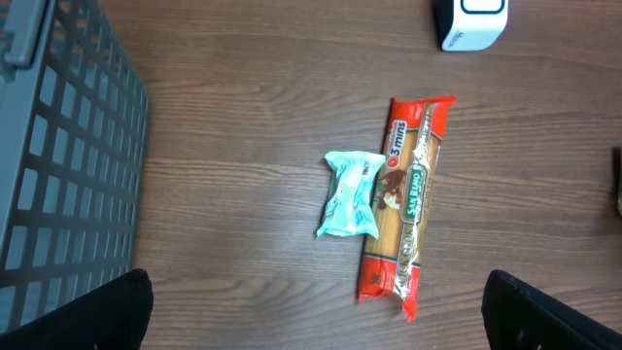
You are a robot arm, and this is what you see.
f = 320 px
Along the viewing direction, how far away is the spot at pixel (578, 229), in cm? 47.8 cm
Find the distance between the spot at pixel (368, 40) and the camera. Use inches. 20.5 in
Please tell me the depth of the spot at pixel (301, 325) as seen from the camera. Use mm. 416 mm
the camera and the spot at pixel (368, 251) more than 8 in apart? yes
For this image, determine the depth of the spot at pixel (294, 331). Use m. 0.414 m
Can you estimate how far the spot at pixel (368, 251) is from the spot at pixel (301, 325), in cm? 13.2 cm
